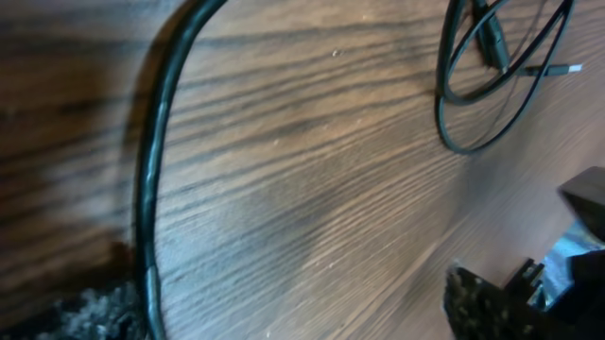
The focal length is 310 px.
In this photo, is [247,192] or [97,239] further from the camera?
[247,192]

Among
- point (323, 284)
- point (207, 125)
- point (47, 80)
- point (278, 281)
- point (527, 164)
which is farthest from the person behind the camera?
point (527, 164)

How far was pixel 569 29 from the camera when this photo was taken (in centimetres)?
23.8

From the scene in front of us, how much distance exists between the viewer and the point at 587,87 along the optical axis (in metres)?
0.322

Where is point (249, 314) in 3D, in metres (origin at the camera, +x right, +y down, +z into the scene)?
(-0.023, 0.061, 0.129)

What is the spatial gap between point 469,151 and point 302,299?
0.142 m

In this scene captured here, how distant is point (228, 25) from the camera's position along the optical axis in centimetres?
8.4

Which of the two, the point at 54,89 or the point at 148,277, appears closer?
the point at 54,89

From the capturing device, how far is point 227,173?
100 millimetres

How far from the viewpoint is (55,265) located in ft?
0.259

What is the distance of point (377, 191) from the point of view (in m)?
0.155

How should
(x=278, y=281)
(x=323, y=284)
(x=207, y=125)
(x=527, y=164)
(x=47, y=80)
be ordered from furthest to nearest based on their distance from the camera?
1. (x=527, y=164)
2. (x=323, y=284)
3. (x=278, y=281)
4. (x=207, y=125)
5. (x=47, y=80)

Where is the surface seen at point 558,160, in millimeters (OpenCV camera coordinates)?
(299, -13, 356)

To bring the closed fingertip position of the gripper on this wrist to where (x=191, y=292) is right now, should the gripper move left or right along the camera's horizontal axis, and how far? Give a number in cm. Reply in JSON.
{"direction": "left", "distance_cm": 3.8}

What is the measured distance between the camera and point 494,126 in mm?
215

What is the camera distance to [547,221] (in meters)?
0.434

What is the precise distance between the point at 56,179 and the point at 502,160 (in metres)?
0.281

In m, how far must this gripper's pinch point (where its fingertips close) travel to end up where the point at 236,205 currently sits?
0.033

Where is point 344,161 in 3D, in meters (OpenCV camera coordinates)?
(0.018, -0.004, 0.132)

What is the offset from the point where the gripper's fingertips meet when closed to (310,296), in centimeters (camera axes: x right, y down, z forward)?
(0.5, 2.8, 5.6)

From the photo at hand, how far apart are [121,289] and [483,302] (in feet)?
0.299

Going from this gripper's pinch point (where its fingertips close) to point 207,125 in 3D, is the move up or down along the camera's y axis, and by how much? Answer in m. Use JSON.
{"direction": "up", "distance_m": 0.047}

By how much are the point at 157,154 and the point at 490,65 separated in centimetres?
18.8

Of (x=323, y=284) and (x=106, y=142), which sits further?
(x=323, y=284)

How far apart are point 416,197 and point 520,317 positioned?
12.0 cm

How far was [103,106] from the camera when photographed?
0.241 feet

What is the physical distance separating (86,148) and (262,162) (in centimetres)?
5.1
